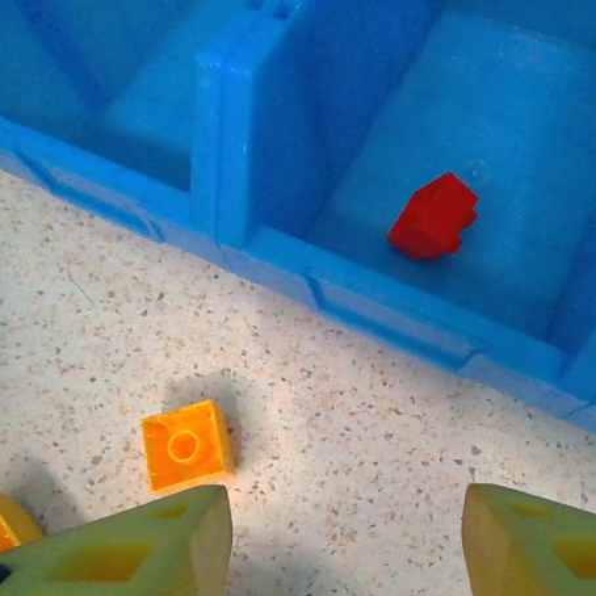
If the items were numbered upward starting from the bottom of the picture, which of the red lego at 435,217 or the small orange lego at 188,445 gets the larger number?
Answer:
The red lego.
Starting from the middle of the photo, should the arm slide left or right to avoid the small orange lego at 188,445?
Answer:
Right.
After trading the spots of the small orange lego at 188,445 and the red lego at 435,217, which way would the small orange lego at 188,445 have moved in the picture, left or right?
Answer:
Right.
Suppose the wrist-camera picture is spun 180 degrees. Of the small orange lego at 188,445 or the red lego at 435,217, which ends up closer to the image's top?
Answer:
The small orange lego.
